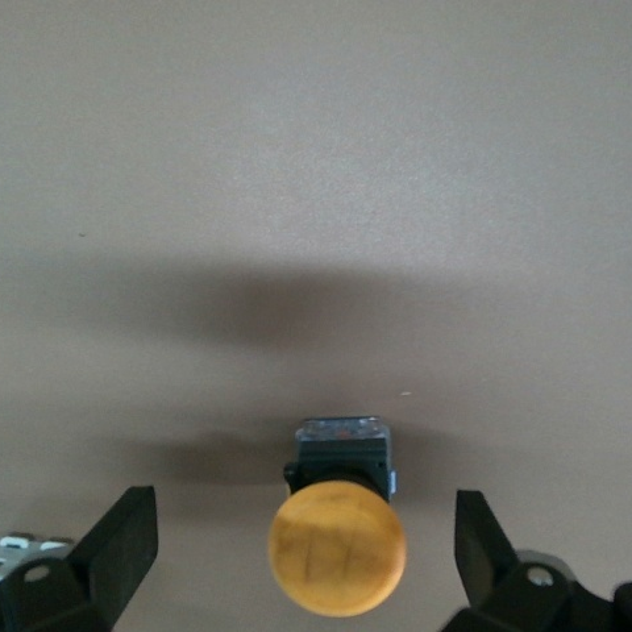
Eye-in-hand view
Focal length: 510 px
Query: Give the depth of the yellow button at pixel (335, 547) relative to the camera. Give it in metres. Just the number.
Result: 0.138
